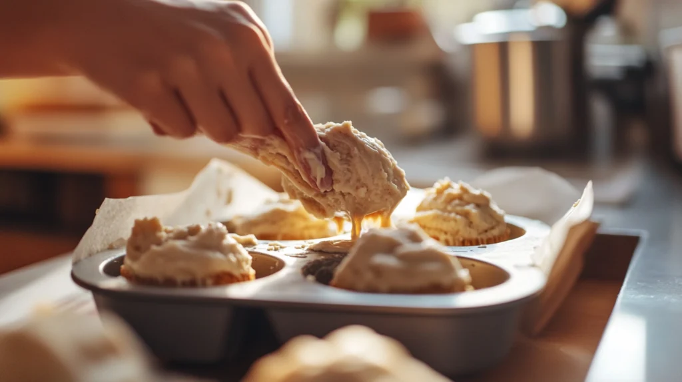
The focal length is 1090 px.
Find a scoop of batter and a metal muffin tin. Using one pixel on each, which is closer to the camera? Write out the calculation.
Scoop of batter: pixel (348, 170), depth ≈ 56.4 cm
Metal muffin tin: pixel (328, 309), depth ≈ 46.1 cm
Depths: 46.1 < 56.4
Closer to the camera: metal muffin tin
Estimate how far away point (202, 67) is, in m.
0.50
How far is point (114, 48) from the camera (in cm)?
49.7
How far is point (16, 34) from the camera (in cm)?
51.4
